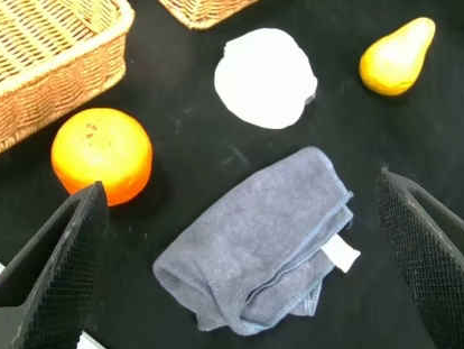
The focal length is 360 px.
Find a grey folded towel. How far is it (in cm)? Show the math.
Position in the image: (259, 253)
Edge pixels: (223, 196), (316, 305)
Span in the image = sqrt((316 - 223)^2 + (305 - 196)^2) = 143 px
True span ≈ 11.9 cm
Depth = focal length * true span / span in the image = 360 * 11.9 / 143 = 30.0 cm
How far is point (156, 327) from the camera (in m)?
0.27
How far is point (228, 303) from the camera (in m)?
0.25
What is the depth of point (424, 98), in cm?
46.7
